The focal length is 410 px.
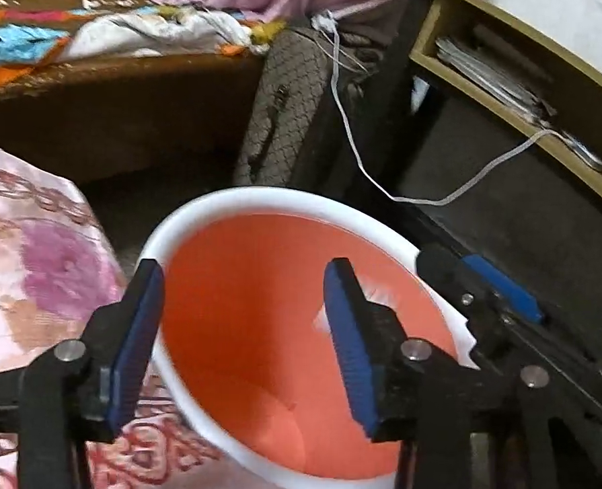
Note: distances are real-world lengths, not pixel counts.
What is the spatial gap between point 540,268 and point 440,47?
0.641 metres

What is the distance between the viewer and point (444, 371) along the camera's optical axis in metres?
0.081

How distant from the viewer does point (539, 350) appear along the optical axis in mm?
133

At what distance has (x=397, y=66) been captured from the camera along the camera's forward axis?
65.5 cm

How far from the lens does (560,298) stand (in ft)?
3.048

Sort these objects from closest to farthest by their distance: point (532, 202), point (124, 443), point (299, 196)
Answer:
point (124, 443) < point (299, 196) < point (532, 202)

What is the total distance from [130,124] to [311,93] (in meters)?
0.357

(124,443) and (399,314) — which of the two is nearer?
(124,443)

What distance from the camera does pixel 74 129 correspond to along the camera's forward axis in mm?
598

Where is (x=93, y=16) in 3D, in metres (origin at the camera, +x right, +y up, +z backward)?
(-0.471, 0.515, -0.757)

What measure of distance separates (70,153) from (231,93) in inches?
14.67

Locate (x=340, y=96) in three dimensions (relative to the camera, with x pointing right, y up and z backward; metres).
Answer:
(0.079, 0.277, -0.748)

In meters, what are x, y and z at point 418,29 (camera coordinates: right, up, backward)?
(0.208, 0.346, -0.608)

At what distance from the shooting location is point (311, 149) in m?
0.819

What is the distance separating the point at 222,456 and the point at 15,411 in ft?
0.405

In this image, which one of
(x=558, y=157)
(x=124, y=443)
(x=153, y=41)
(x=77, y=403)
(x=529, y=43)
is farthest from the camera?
(x=153, y=41)

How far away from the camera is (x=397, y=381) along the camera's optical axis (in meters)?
0.080

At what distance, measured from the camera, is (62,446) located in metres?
0.053

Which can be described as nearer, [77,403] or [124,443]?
[77,403]

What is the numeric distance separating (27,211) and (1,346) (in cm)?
9.9

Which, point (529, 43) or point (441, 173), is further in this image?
point (441, 173)

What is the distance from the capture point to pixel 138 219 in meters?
0.808

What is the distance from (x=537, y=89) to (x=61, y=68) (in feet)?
2.700
